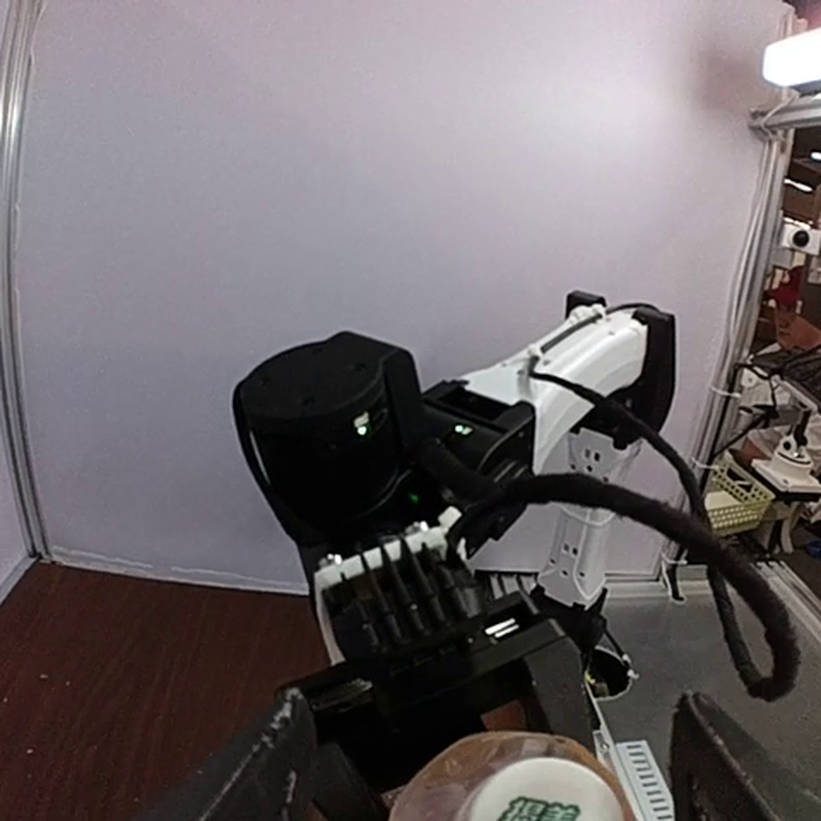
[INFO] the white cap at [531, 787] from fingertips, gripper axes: 1 centimeter right; 0 centimeters down; 1 centimeter back
